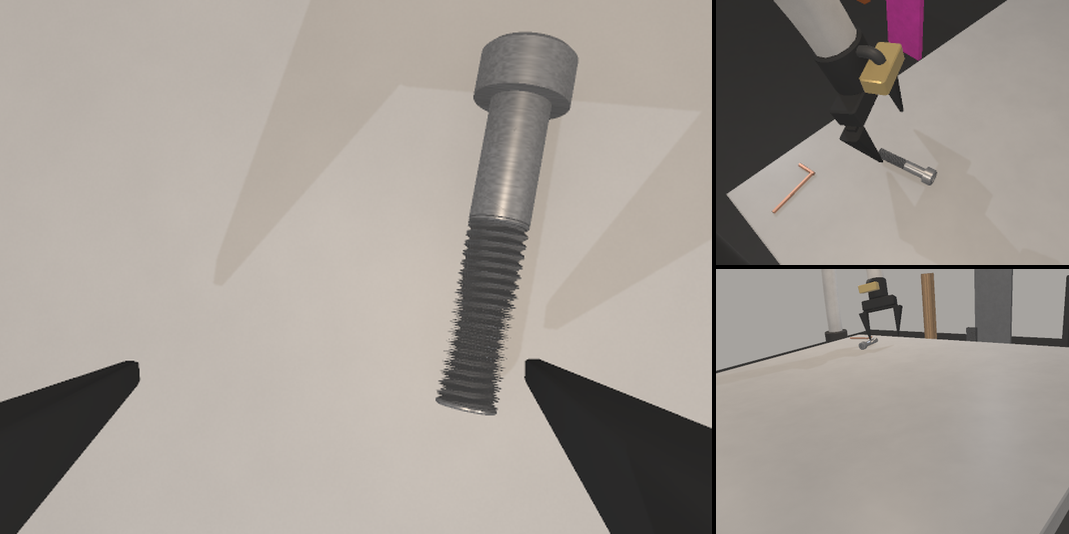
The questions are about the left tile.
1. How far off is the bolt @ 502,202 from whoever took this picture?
About 14.8 cm
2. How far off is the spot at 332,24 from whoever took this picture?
About 18.1 cm
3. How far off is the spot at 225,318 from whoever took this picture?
About 17.6 cm
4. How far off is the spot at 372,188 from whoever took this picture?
About 17.4 cm
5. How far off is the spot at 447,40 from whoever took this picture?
About 17.5 cm
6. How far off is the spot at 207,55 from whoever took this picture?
About 18.7 cm
